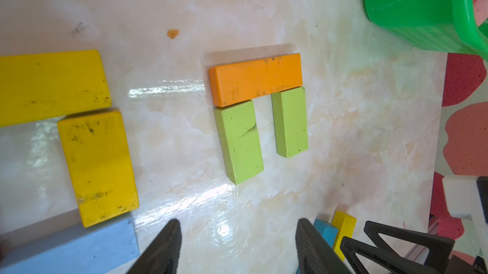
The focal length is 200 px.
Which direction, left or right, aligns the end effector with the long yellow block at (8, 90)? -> Left
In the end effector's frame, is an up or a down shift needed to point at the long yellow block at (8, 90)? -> Up
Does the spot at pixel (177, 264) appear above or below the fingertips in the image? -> Below
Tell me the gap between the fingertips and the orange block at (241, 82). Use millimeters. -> Approx. 96 millimeters
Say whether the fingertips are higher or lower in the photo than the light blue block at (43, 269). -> Higher
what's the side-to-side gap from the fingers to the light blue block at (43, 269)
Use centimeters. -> 10.5 centimeters left
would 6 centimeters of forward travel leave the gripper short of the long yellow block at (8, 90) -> No
